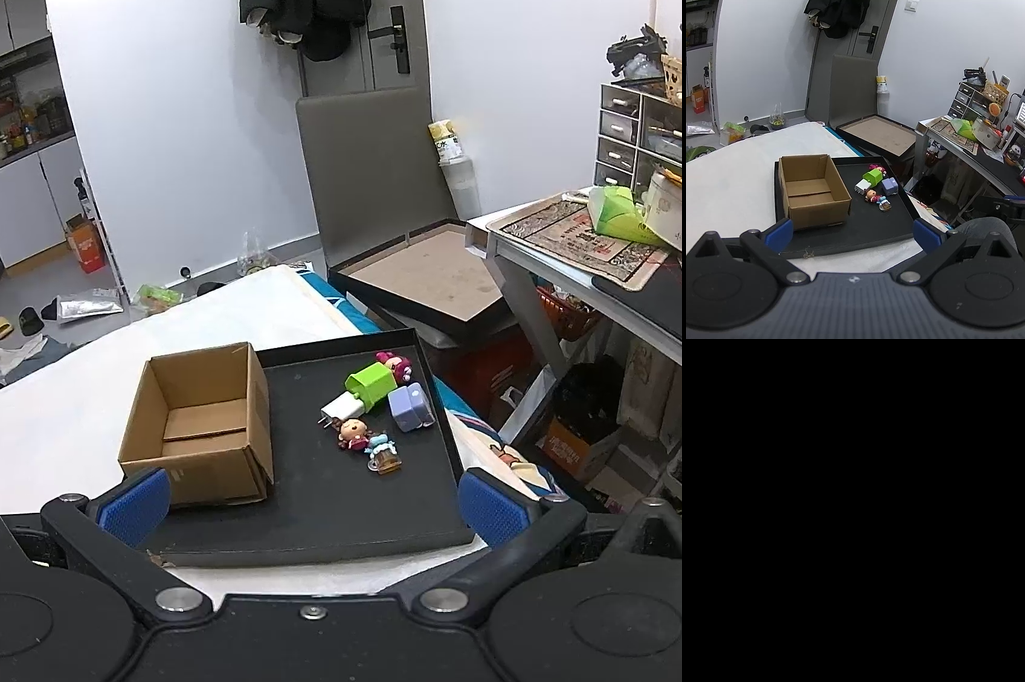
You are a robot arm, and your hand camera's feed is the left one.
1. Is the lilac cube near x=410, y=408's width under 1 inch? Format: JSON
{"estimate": false}
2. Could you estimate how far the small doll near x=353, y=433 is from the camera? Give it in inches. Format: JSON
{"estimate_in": 21.6}
